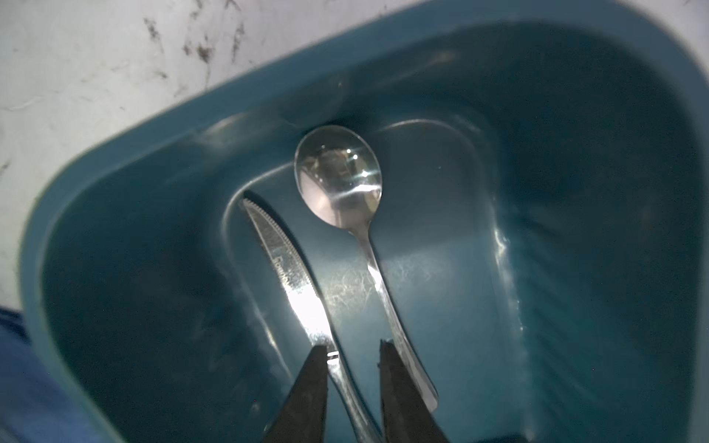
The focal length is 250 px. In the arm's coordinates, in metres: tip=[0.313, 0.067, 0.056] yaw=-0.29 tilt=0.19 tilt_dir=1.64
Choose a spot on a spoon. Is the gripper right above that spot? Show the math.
Spoon: pixel (338, 172)
Spot straight below the gripper: (352, 293)
Error right in the image ~ -0.004 m
Error up in the image ~ 0.062 m
Image right, in the arm's axes = (cos(yaw), sin(yaw)) = (cos(-0.29), sin(-0.29)) = (0.958, -0.286)
Image up, in the arm's axes = (-sin(yaw), cos(yaw)) = (0.286, 0.958)
Move = error right * image right + error up * image up = -0.004 * (0.958, -0.286) + 0.062 * (0.286, 0.958) = (0.014, 0.061) m
Goal = tip + move = (0.313, 0.067) + (0.014, 0.061) = (0.327, 0.128) m
Distance to move = sqrt(0.014**2 + 0.061**2) = 0.063 m
Lined up (within 0.02 m)? 0.063 >= 0.02, so no
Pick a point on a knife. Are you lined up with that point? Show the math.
Knife: pixel (294, 275)
Spot straight below the gripper: (352, 293)
Error right in the image ~ -0.029 m
Error up in the image ~ 0.011 m
Image right, in the arm's axes = (cos(yaw), sin(yaw)) = (cos(-0.29), sin(-0.29)) = (0.958, -0.286)
Image up, in the arm's axes = (-sin(yaw), cos(yaw)) = (0.286, 0.958)
Move = error right * image right + error up * image up = -0.029 * (0.958, -0.286) + 0.011 * (0.286, 0.958) = (-0.025, 0.019) m
Goal = tip + move = (0.313, 0.067) + (-0.025, 0.019) = (0.288, 0.086) m
Distance to move = sqrt((-0.025)**2 + 0.019**2) = 0.031 m
Lined up (within 0.02 m)? 0.031 >= 0.02, so no
